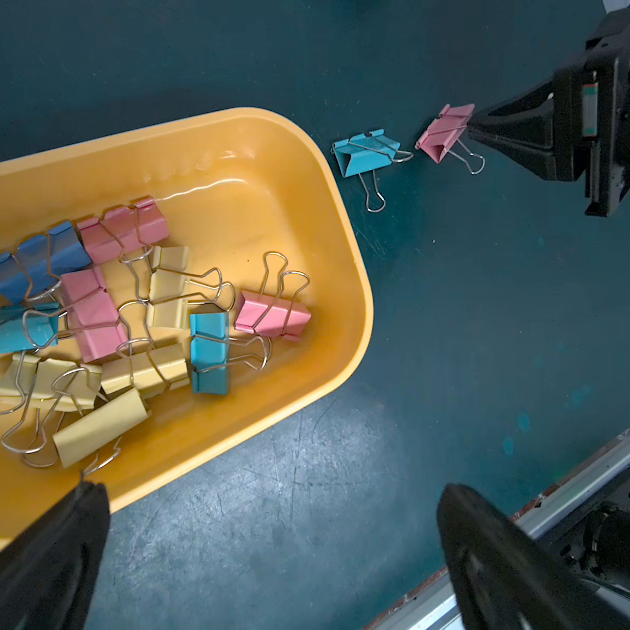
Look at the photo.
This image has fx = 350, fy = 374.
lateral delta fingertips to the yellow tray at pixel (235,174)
left: 1.1 inches
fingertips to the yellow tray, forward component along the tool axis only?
8.1 inches
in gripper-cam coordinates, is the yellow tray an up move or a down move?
up
